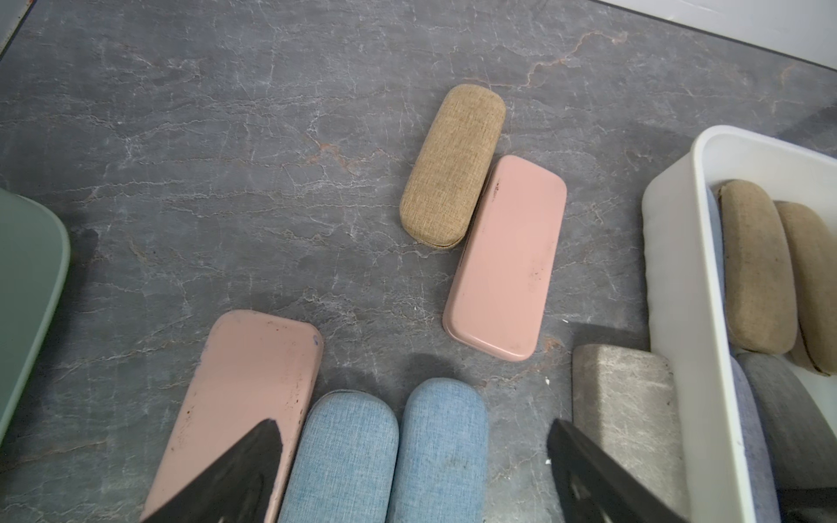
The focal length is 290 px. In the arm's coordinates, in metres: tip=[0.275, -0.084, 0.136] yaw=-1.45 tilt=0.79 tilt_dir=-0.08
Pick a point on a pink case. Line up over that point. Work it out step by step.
Pink case: pixel (492, 317)
Going straight down, the gripper lands at: (381, 391)
Error right in the image ~ 0.078 m
Error up in the image ~ 0.049 m
Image right, in the arm's axes = (cos(yaw), sin(yaw)) = (cos(-1.45), sin(-1.45)) = (0.121, -0.993)
Image up, in the arm's axes = (-sin(yaw), cos(yaw)) = (0.993, 0.121)
Move = error right * image right + error up * image up = 0.078 * (0.121, -0.993) + 0.049 * (0.993, 0.121) = (0.058, -0.072) m
New position = tip + move = (0.275, -0.084) + (0.058, -0.072) = (0.333, -0.156) m
Distance to move = sqrt(0.058**2 + (-0.072)**2) = 0.092 m
Already lined up (within 0.02 m)? 0.092 >= 0.02, so no
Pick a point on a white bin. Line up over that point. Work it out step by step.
White bin: pixel (730, 153)
Going straight down, the gripper lands at: (381, 391)
Error right in the image ~ 0.316 m
Error up in the image ~ 0.192 m
Image right, in the arm's axes = (cos(yaw), sin(yaw)) = (cos(-1.45), sin(-1.45)) = (0.121, -0.993)
Image up, in the arm's axes = (-sin(yaw), cos(yaw)) = (0.993, 0.121)
Move = error right * image right + error up * image up = 0.316 * (0.121, -0.993) + 0.192 * (0.993, 0.121) = (0.229, -0.291) m
New position = tip + move = (0.275, -0.084) + (0.229, -0.291) = (0.504, -0.375) m
Distance to move = sqrt(0.229**2 + (-0.291)**2) = 0.370 m
Already lined up (within 0.02 m)? 0.370 >= 0.02, so no
